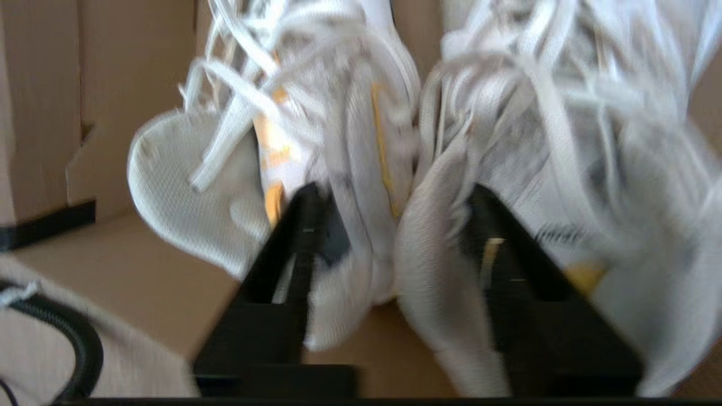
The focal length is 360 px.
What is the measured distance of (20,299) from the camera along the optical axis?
1.245ft

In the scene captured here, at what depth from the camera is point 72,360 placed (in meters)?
0.402

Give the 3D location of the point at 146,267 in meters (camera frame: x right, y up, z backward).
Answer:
(-0.119, -0.035, -0.199)

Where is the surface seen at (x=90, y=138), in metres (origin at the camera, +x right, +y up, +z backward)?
(-0.151, 0.036, -0.199)

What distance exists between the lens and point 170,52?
0.223 meters

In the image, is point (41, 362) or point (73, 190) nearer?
point (73, 190)

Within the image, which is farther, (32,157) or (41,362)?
(41,362)

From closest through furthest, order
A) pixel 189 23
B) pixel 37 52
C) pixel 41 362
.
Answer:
pixel 37 52 < pixel 189 23 < pixel 41 362

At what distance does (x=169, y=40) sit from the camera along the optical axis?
22.1 cm

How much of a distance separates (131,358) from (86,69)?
308 millimetres

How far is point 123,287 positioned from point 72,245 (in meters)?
0.046

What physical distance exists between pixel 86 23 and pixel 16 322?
1.370ft

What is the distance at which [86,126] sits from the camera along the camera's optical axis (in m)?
0.195

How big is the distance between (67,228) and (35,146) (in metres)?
0.051

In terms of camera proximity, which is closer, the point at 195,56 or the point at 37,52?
the point at 37,52

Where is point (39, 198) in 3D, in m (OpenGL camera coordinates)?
(-0.169, 0.003, -0.188)

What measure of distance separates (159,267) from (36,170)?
7.6 cm

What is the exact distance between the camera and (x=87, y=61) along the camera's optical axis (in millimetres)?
186

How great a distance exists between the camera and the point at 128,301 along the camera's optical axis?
0.178 metres

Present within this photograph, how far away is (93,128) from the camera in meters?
0.199

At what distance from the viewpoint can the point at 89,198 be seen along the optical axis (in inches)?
8.27

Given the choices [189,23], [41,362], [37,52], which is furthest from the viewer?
[41,362]
